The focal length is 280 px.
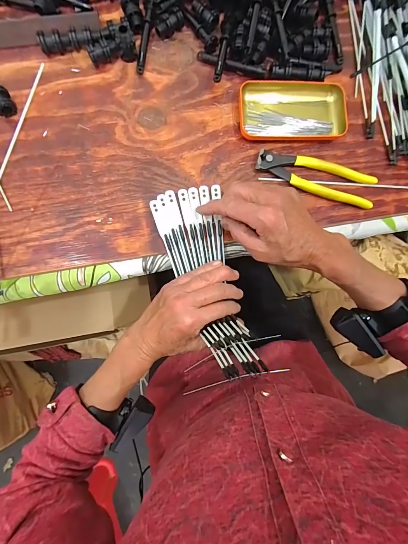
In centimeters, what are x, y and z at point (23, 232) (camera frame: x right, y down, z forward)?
(-22.2, -4.8, 34.6)

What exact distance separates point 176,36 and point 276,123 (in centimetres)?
18.4

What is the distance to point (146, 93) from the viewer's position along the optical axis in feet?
1.243

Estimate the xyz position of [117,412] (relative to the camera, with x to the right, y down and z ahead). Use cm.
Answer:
(-11.0, 17.7, 35.5)

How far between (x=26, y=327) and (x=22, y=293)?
0.123 m

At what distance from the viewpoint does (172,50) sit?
391mm

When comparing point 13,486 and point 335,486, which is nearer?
point 335,486

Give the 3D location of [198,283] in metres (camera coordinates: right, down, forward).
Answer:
(-0.007, 0.013, 0.335)

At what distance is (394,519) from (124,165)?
1.349 feet

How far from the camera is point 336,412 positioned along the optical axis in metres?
0.276

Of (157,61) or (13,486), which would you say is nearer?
(13,486)

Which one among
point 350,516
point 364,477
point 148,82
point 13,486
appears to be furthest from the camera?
point 148,82

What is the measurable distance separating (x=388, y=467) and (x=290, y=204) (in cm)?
24.3

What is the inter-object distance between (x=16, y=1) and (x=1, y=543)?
24.25 inches

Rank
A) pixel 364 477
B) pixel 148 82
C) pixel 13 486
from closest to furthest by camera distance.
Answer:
pixel 364 477 < pixel 13 486 < pixel 148 82

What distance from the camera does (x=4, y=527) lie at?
0.839 feet

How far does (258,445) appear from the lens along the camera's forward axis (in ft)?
0.768

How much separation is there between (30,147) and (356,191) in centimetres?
43.9

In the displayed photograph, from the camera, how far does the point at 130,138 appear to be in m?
0.371

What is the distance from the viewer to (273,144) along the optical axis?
0.390m

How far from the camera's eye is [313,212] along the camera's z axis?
390 mm

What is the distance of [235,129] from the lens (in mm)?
385
